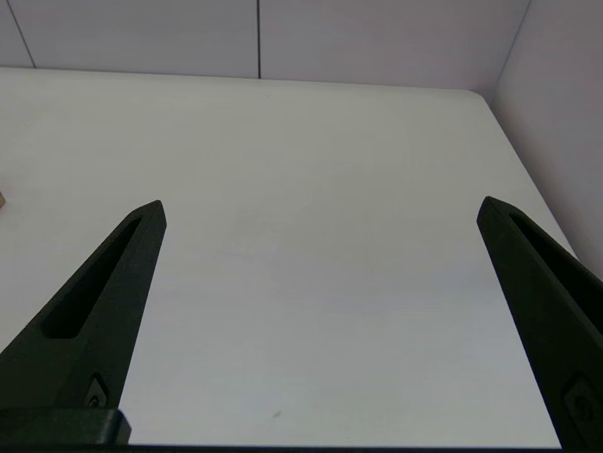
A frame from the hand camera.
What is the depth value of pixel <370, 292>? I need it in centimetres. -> I'd estimate 38.2 centimetres.
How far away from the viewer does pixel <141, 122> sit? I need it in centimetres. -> The depth is 59.4 centimetres.
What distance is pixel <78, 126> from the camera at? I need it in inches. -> About 22.7 inches from the camera.
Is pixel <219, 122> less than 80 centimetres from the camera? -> yes
